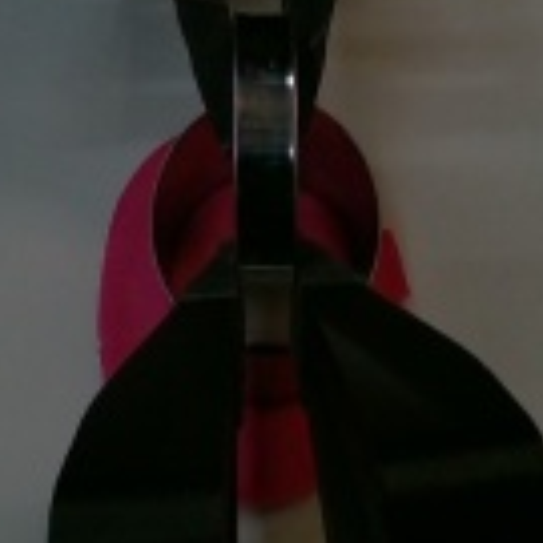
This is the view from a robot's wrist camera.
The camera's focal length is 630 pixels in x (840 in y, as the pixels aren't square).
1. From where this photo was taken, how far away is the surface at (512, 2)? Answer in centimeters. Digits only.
20.5
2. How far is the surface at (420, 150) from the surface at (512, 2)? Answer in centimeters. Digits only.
5.7
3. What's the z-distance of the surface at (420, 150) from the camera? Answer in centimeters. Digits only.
18.6
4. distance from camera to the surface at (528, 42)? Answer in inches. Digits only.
7.9
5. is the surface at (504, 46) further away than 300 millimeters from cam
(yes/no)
No.
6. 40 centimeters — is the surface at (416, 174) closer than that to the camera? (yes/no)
Yes.
